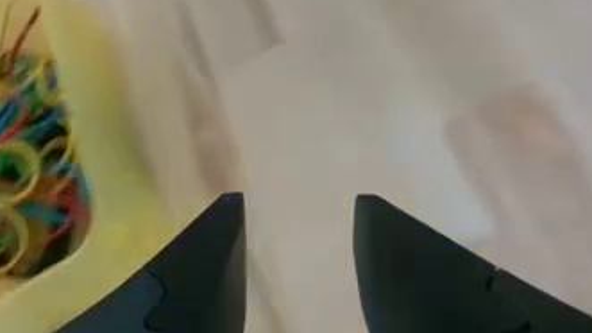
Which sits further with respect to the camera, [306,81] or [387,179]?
[306,81]

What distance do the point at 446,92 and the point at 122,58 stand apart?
0.601 ft

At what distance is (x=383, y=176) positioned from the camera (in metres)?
0.26

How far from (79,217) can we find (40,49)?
0.402ft

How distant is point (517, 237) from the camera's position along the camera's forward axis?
0.765 ft

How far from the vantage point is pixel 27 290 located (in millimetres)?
226

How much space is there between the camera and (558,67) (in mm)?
245

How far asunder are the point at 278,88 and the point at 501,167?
0.359 ft

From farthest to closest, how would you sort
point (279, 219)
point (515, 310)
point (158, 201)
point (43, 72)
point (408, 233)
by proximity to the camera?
point (43, 72)
point (158, 201)
point (279, 219)
point (408, 233)
point (515, 310)

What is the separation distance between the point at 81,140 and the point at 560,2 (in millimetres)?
212

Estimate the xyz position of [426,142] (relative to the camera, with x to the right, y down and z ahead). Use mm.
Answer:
(56, -11, 255)

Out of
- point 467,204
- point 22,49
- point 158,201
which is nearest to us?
point 467,204

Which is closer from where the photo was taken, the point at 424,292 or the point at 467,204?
the point at 424,292

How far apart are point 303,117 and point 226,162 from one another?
0.145 ft

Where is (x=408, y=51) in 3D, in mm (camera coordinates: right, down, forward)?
(51, -54, 269)

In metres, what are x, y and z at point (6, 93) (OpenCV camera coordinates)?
(-0.165, -0.041, 0.315)

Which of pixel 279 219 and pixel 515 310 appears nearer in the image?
pixel 515 310

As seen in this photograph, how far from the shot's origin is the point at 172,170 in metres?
0.29

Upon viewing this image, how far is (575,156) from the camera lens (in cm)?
23.4

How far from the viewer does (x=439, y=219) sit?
245mm

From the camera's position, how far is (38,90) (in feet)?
1.03

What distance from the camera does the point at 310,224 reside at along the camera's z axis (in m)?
0.26

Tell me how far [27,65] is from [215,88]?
123mm
